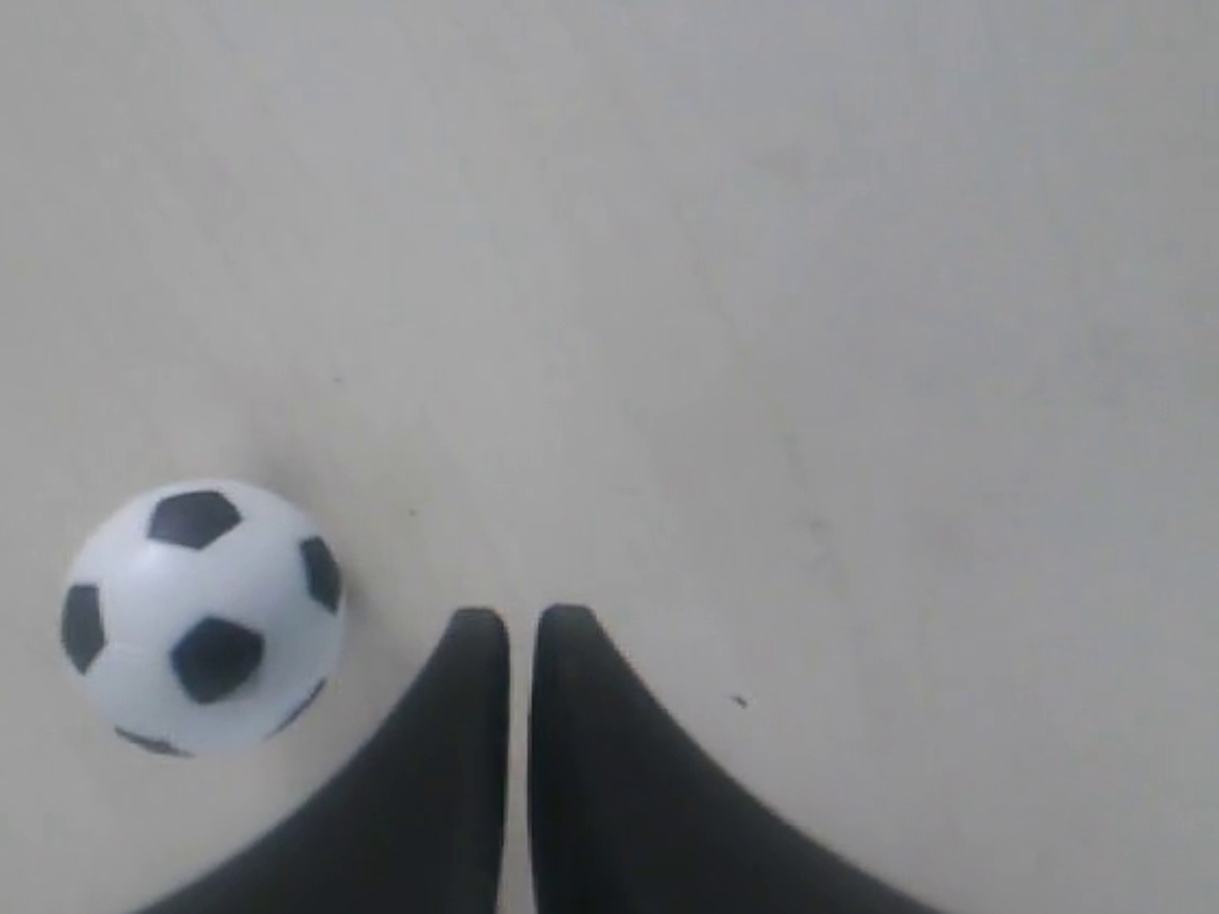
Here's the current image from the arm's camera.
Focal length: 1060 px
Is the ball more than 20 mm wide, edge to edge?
Yes.
